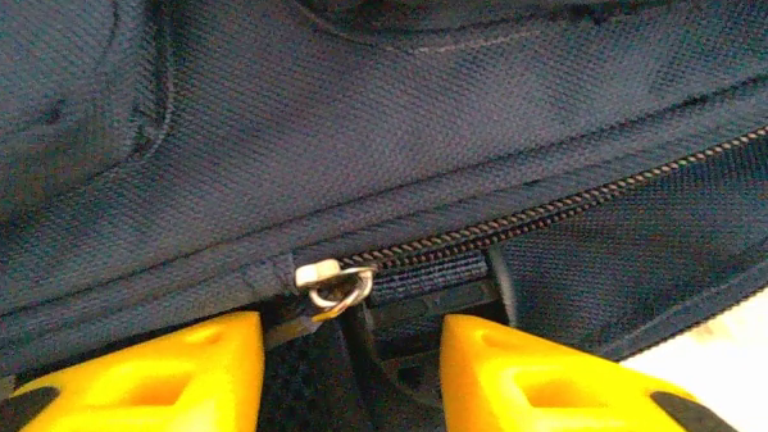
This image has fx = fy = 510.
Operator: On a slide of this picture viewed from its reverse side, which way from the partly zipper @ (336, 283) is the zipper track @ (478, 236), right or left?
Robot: left
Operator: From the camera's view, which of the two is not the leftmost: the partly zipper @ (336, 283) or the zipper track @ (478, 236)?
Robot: the zipper track
